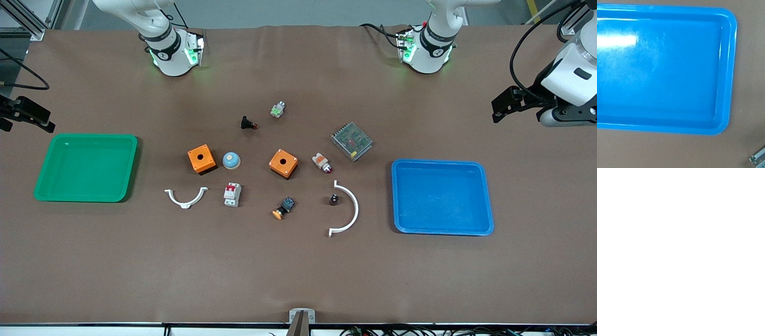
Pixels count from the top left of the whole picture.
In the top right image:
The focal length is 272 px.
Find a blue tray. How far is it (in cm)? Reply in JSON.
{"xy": [654, 68], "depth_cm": 60.0}
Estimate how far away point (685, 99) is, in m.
0.607
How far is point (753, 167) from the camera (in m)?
0.624
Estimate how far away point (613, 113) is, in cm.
62.1
